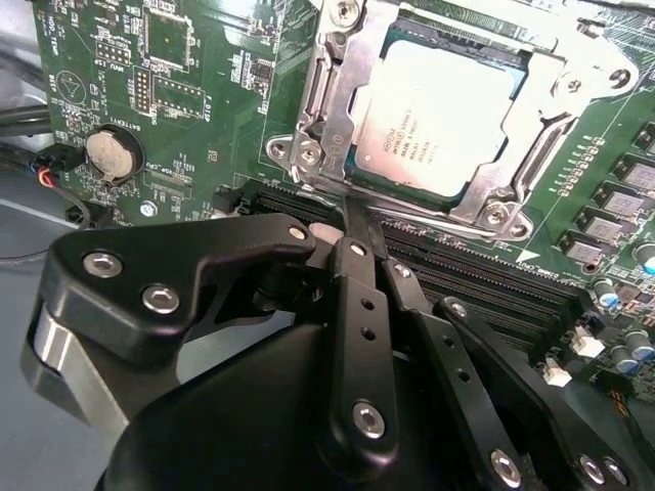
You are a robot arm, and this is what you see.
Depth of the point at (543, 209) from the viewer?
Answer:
0.146 m
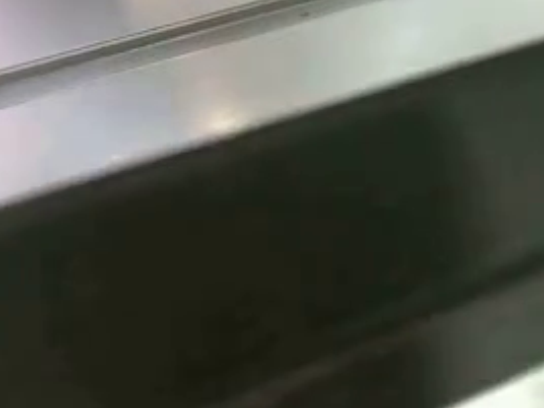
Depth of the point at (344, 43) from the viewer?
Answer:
0.246 m
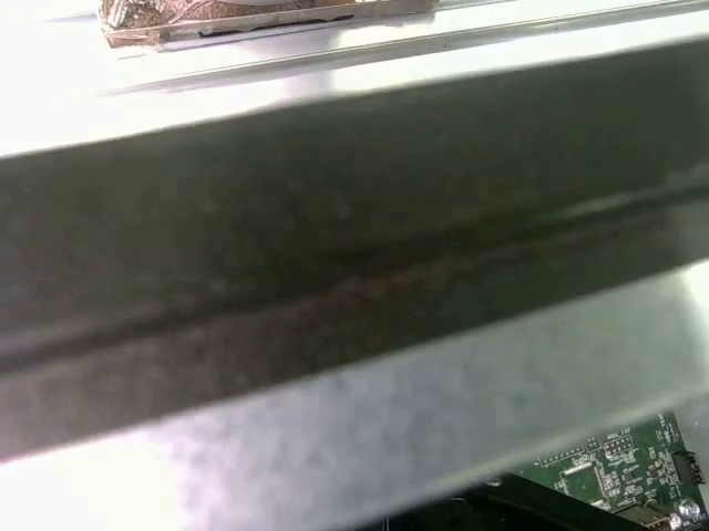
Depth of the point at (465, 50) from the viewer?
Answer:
0.229 m
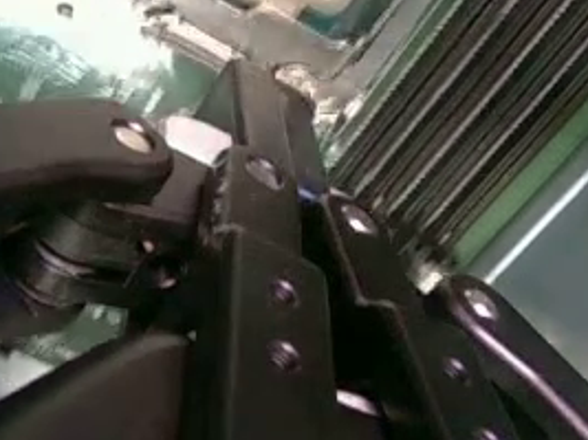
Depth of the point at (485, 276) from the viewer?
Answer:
0.229 m
